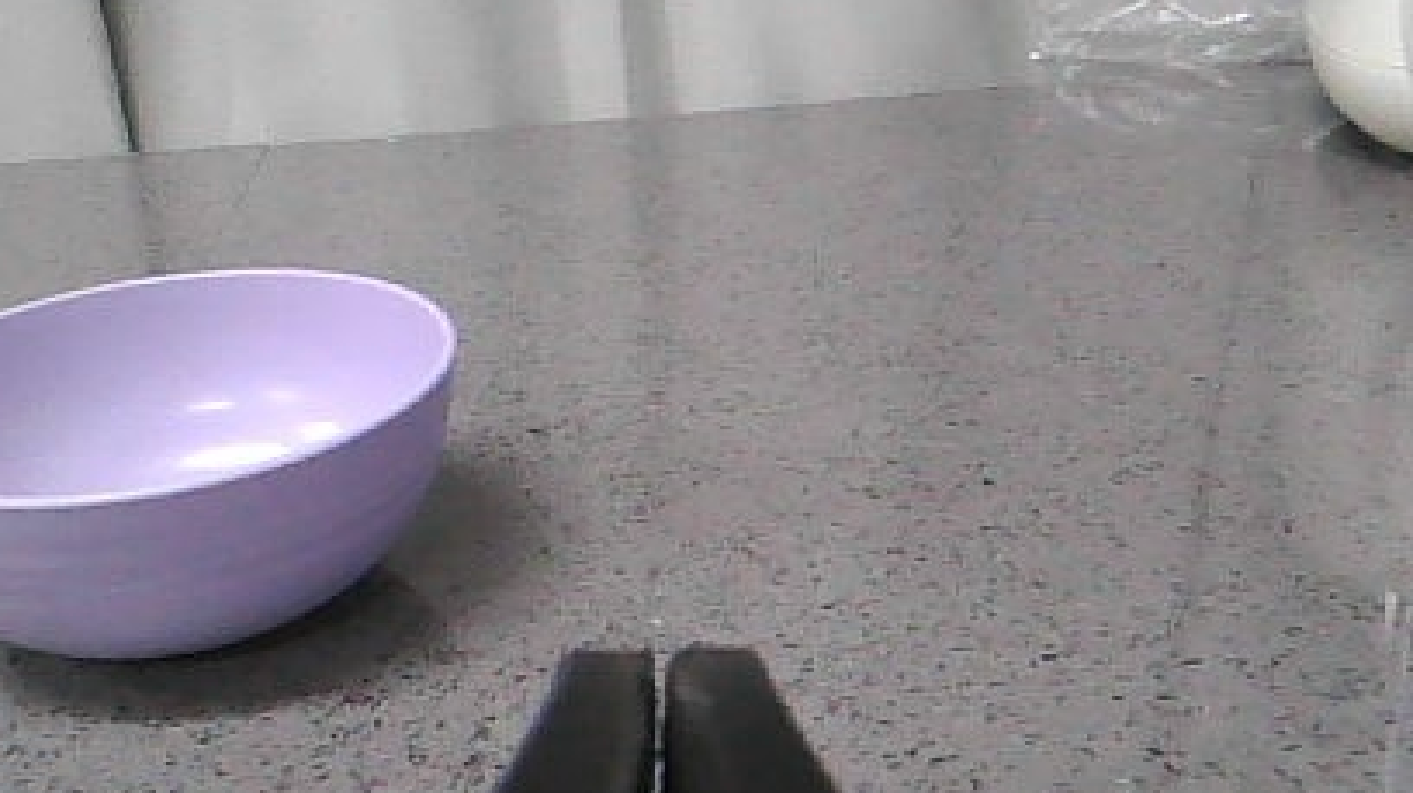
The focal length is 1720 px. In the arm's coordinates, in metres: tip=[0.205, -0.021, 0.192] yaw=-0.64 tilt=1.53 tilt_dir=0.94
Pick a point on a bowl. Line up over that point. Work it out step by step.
Bowl: at (105, 524)
Going straight down, the gripper lands: below the picture
Offset right in the picture ≈ -0.107 m
Offset up in the picture ≈ 0.187 m
Picture right, in the arm's axes = (cos(yaw), sin(yaw)) = (cos(-0.64), sin(-0.64)) = (0.802, -0.597)
Picture up, in the arm's axes = (-sin(yaw), cos(yaw)) = (0.597, 0.802)
Move = offset right × picture right + offset up × picture up = -0.107 × (0.802, -0.597) + 0.187 × (0.597, 0.802) = (0.026, 0.214) m
Target = tip + move = (0.205, -0.021) + (0.026, 0.214) = (0.231, 0.193) m
Length of the move = √(0.026² + 0.214²) = 0.216 m
Lined up before moving (within 0.02 m)? 0.216 ≥ 0.02, so no
